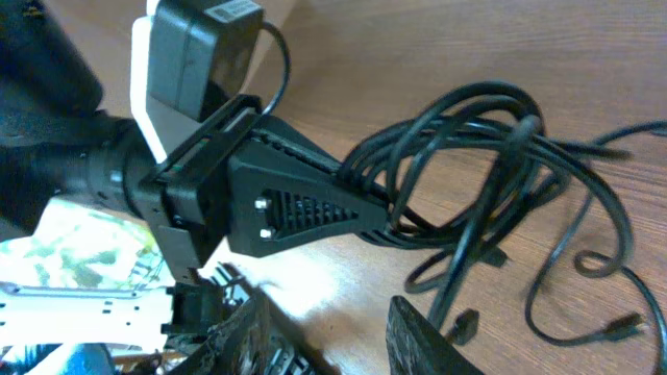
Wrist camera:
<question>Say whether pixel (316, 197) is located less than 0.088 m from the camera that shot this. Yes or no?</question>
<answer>No</answer>
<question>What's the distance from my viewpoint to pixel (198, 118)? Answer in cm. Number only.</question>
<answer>13.5</answer>
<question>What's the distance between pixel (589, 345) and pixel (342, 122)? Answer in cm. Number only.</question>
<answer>47.5</answer>
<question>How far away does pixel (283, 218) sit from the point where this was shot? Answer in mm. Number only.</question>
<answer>177</answer>
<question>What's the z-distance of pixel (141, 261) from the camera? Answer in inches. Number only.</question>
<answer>97.0</answer>
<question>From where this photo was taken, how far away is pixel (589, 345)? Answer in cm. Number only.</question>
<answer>28.6</answer>
